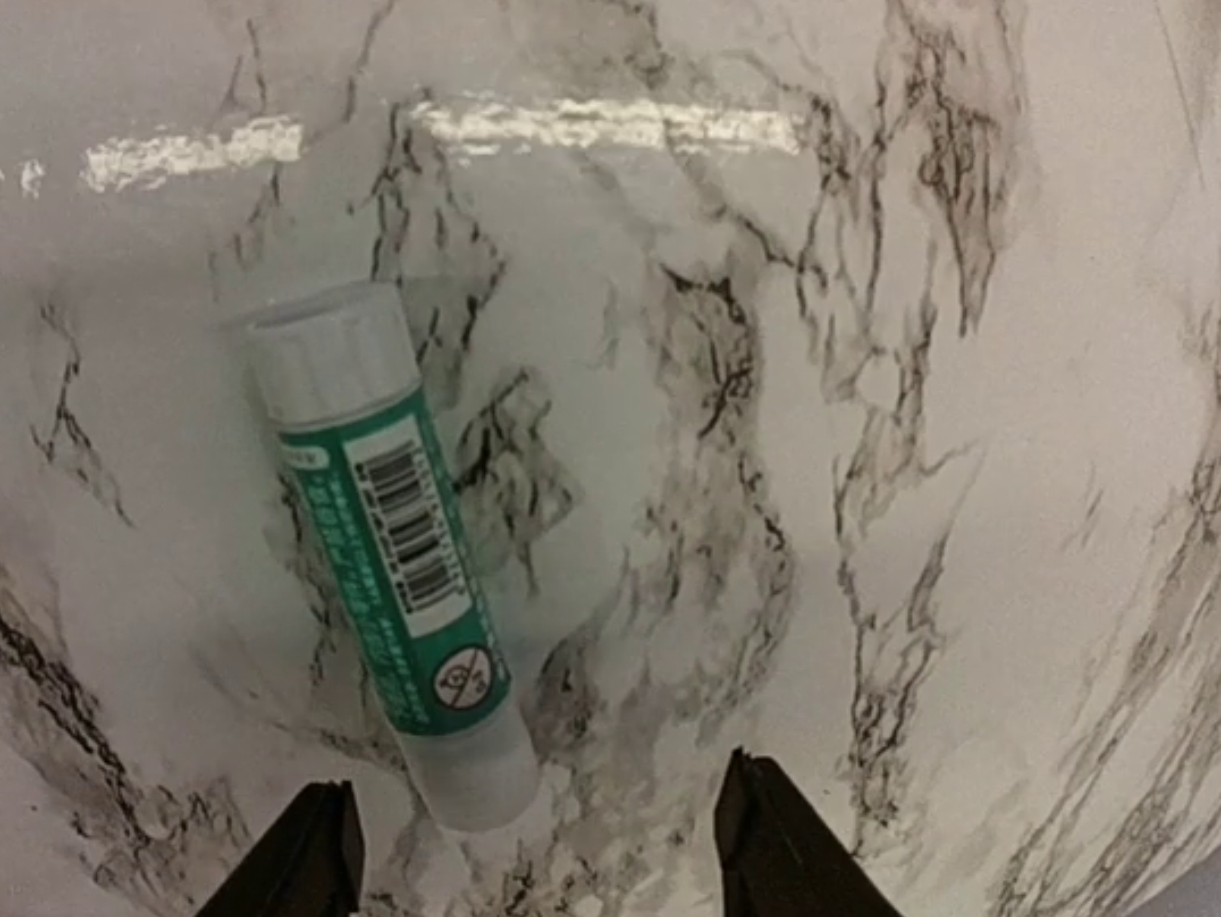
Would the green printed label located at (373, 475) make it through a 0.03 m-wide passage?
=> Yes.
